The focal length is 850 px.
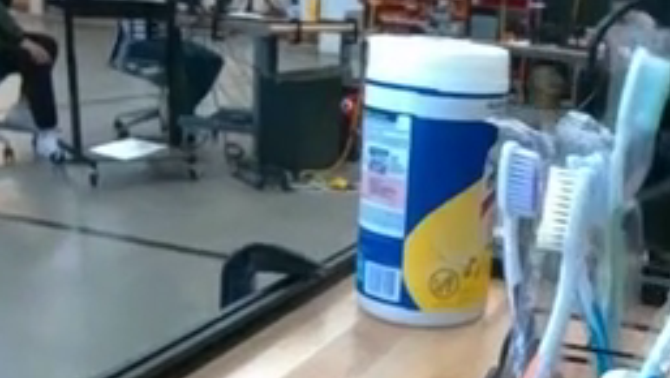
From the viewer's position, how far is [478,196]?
1.511 ft

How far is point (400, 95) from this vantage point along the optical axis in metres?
0.45

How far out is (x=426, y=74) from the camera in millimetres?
444

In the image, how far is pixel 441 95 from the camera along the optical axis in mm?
443
